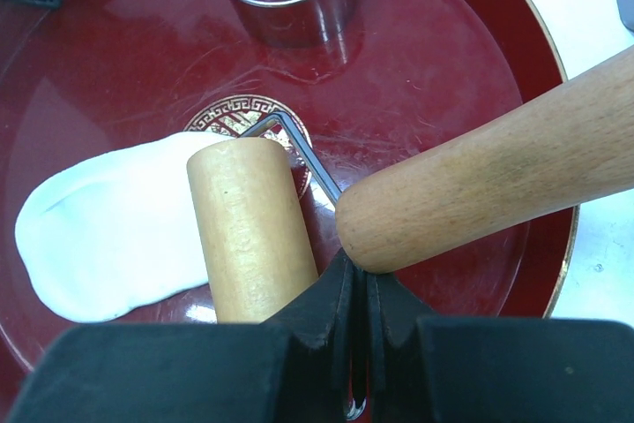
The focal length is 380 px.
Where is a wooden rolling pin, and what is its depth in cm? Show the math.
Pixel: (259, 262)
Edge pixels: (201, 240), (302, 218)
Span in the image = √((302 - 201)² + (240 - 218)²) = 103 px
Real span ≈ 3.8 cm
Depth = focal length × real span / span in the image = 380 × 3.8 / 103 = 14.0 cm
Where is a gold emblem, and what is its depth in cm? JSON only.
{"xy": [228, 117], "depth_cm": 19.6}
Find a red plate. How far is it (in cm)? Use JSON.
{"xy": [116, 66], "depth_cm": 20.4}
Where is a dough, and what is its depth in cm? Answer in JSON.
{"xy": [107, 233], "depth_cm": 18.5}
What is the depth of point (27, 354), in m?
0.175
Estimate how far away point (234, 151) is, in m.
0.143
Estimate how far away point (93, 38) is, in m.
0.206
